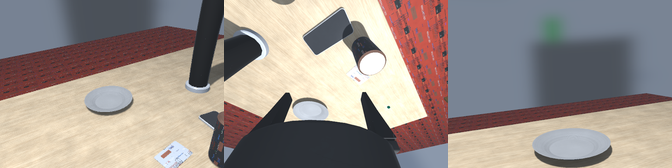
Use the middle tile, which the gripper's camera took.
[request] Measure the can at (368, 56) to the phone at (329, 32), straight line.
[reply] About 14.7 cm.
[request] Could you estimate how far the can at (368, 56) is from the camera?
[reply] About 21.9 cm.
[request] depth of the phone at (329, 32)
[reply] About 29.1 cm.
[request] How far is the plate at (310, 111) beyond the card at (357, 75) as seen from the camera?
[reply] About 13.8 cm.
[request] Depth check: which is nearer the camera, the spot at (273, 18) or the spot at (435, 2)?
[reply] The spot at (273, 18).
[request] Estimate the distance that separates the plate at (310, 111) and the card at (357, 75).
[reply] About 31.7 cm.
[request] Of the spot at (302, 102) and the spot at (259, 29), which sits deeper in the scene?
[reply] The spot at (302, 102).
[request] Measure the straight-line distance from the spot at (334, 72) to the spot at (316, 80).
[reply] About 8.4 cm.
